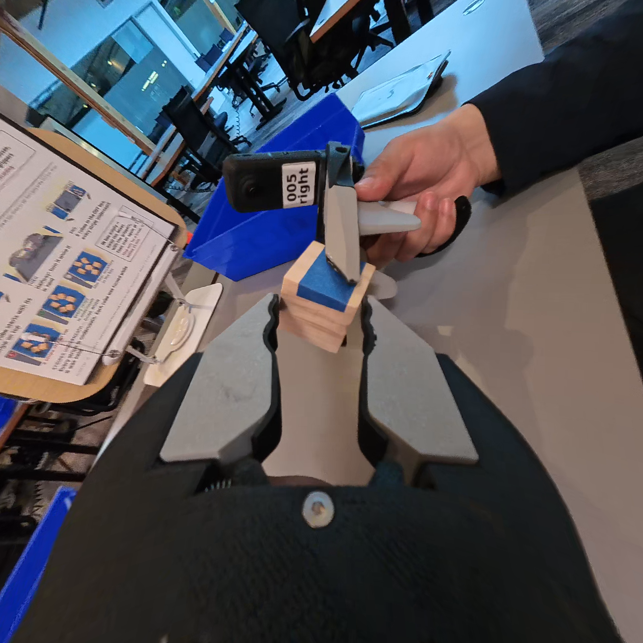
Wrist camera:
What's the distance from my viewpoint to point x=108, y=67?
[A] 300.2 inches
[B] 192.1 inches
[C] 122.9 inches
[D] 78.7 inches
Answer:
[B] 192.1 inches
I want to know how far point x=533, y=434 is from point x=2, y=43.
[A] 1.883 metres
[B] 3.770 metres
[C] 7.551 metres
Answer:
[C] 7.551 metres
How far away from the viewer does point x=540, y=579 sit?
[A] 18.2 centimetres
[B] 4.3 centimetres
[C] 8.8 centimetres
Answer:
[B] 4.3 centimetres
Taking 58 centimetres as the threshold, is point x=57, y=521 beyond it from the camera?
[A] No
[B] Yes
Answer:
[A] No
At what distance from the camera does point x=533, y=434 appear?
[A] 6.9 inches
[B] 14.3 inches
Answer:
[A] 6.9 inches
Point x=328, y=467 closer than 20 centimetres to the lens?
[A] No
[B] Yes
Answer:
[A] No
